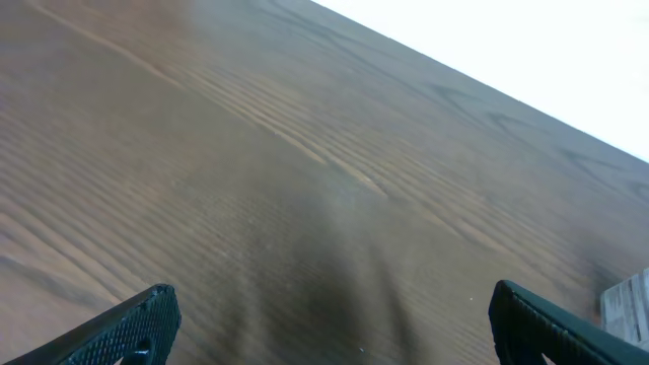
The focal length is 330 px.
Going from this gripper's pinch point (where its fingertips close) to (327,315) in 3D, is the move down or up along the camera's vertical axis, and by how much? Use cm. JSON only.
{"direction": "down", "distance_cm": 5.2}

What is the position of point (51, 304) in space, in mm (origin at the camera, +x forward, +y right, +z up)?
(174, -147, -65)

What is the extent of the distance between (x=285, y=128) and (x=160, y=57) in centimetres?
15.6

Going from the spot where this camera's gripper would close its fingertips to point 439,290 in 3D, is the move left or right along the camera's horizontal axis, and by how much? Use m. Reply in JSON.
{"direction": "right", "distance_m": 0.086}

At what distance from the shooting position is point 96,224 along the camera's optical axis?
209mm

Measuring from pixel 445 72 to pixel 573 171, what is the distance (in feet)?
0.740

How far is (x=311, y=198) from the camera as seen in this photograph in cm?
27.3

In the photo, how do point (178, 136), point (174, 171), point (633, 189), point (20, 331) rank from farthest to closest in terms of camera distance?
point (633, 189) → point (178, 136) → point (174, 171) → point (20, 331)

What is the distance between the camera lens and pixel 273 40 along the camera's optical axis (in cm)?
43.3

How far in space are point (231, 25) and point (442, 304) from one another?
406 mm

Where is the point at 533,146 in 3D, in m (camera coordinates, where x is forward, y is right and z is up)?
(0.433, 0.275, 0.049)

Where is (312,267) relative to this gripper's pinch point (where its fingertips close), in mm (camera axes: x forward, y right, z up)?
(136, -9, -25)

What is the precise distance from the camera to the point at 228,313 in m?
0.196

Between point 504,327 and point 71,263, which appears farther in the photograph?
point 71,263

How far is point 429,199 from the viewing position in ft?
1.022

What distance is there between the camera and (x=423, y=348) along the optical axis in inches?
8.44

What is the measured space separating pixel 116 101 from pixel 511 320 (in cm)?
32.2

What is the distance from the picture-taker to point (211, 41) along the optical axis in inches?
15.31

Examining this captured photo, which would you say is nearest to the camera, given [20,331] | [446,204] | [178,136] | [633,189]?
[20,331]

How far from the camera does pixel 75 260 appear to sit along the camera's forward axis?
191 mm

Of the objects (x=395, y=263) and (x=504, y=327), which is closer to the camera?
(x=504, y=327)

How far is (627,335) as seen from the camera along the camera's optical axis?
0.771 ft

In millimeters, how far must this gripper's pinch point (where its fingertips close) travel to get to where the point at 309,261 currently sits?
140

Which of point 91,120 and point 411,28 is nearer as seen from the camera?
point 91,120

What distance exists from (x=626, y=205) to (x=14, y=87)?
644mm

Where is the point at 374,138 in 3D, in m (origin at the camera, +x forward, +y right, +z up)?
(0.351, 0.051, 0.048)

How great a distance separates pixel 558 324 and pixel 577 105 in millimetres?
549
